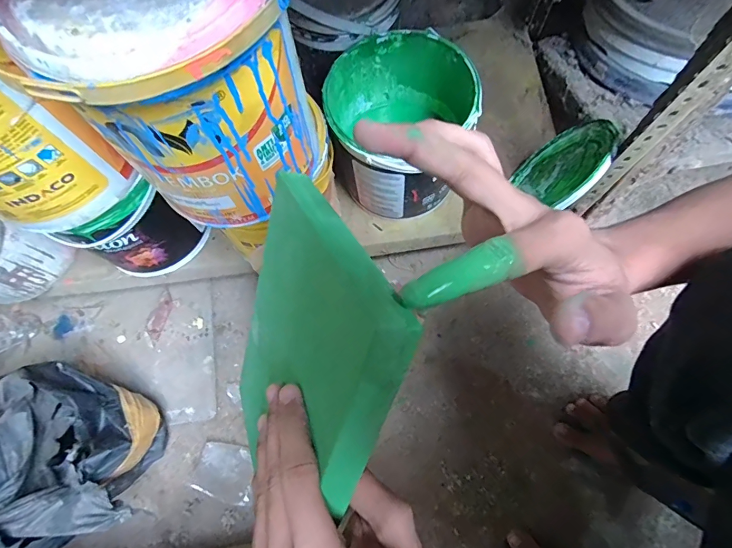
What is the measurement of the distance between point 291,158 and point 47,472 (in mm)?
477

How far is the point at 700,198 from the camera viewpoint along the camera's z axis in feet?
0.896

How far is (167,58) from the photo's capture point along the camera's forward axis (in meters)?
0.220

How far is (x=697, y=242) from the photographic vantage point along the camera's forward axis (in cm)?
24.9

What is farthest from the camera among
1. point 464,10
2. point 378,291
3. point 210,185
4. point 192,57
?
point 464,10

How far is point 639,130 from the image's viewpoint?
453 millimetres

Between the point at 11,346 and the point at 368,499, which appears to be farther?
the point at 11,346

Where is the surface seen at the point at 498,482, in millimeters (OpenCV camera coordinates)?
(197, 313, 591)

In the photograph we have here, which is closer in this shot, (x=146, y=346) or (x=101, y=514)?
(x=101, y=514)

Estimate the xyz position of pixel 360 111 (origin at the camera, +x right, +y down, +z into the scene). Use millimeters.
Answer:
(-8, -245, 597)

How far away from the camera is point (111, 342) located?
0.658 m

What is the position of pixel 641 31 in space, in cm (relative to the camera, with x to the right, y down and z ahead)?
(38.4, -33.8, 55.3)

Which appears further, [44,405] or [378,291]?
[44,405]

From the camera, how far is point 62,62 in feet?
0.715

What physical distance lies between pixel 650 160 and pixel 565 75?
0.217m

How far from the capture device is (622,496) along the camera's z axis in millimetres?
585

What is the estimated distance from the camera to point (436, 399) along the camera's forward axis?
620 mm

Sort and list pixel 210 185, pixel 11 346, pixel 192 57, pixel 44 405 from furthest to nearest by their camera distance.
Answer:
pixel 11 346
pixel 44 405
pixel 210 185
pixel 192 57

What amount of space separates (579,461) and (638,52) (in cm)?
60.1

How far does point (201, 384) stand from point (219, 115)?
1.610 feet

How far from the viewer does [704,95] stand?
1.154ft

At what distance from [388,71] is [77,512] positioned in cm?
67.2

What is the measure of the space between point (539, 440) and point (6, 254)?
790 mm
